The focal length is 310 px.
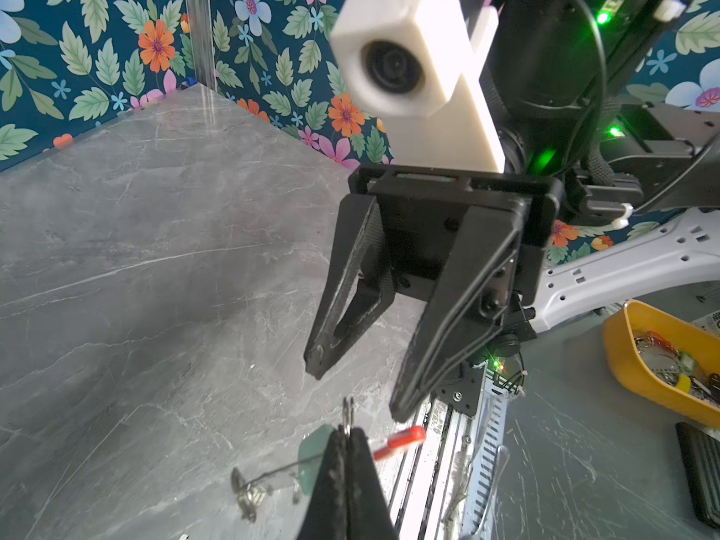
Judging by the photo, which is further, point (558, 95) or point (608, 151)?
point (608, 151)

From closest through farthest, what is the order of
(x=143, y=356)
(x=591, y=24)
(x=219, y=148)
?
(x=591, y=24), (x=143, y=356), (x=219, y=148)

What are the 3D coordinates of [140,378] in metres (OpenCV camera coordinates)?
(-0.270, 0.124, 0.365)

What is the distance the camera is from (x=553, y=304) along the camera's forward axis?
1.213 ft

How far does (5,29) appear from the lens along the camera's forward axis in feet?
1.346

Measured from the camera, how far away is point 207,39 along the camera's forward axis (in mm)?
680

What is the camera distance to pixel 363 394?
43.4 cm

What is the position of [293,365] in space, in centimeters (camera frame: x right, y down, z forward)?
(-9.5, 12.5, 42.7)

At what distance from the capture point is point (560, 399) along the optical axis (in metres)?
0.516

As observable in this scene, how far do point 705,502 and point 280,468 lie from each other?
0.625m

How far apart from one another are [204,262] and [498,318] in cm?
44.6

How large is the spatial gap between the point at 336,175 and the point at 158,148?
34.3 cm

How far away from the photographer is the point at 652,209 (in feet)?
0.711

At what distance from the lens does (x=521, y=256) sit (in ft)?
0.503

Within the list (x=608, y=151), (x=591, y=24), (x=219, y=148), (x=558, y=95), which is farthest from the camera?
(x=219, y=148)

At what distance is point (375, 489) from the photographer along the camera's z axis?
6.8 centimetres

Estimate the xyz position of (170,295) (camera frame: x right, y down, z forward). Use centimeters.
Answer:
(-27.1, 3.4, 42.8)

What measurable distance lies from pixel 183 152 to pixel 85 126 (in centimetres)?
17.8

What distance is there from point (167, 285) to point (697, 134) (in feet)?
1.804

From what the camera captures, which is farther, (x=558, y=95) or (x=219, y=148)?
(x=219, y=148)

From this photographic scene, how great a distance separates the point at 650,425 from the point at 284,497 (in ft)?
2.011

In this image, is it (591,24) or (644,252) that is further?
(644,252)

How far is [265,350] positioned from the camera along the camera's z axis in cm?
42.6
